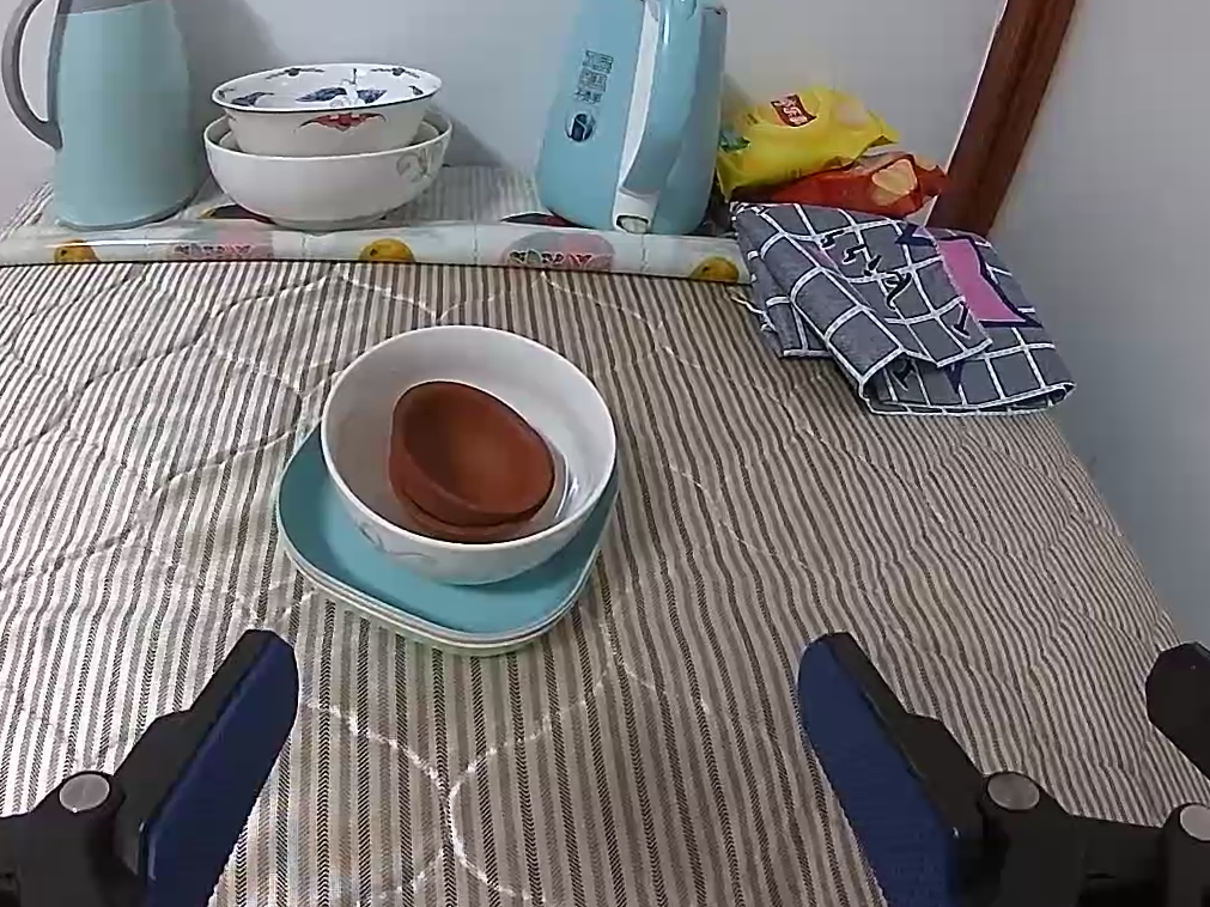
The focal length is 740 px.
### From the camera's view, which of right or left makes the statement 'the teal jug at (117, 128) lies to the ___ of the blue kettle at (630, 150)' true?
Left.

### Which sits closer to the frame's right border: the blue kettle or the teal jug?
The blue kettle.

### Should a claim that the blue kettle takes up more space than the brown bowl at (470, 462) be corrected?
No.

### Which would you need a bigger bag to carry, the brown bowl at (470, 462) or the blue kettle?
The blue kettle.

